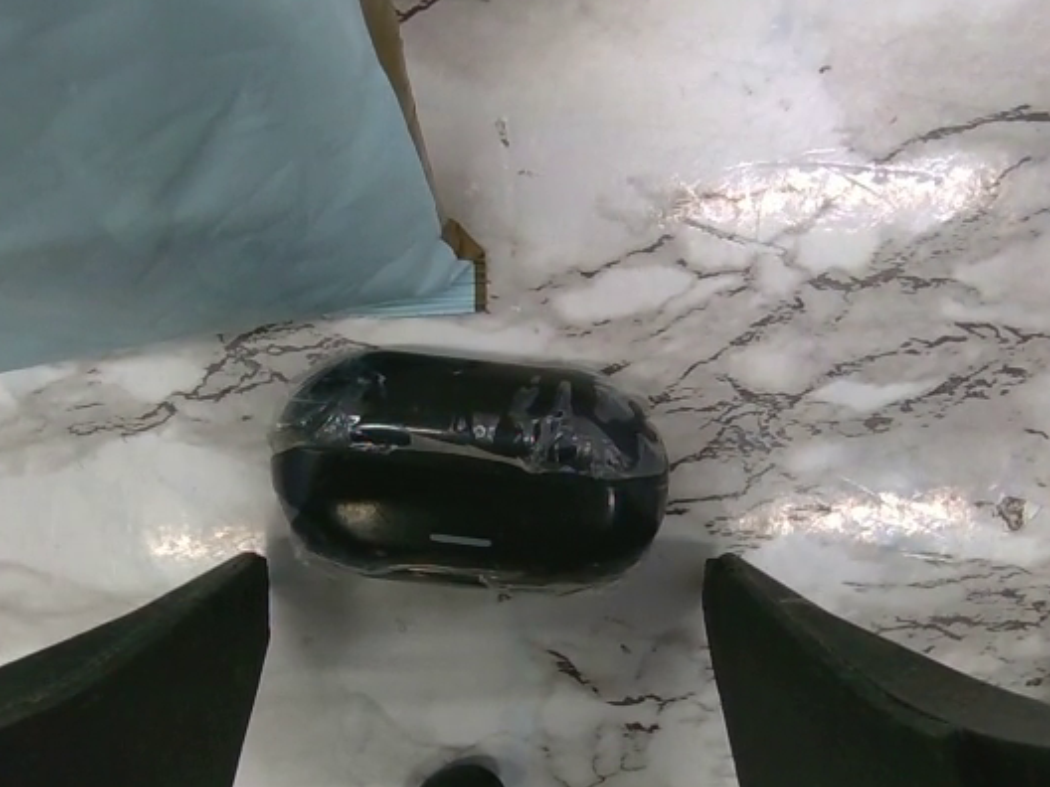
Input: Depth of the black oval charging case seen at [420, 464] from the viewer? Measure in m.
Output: Around 0.122m
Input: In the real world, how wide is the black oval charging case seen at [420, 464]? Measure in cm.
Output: Around 3.7cm
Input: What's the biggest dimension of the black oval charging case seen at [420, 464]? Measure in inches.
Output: Around 2.5in
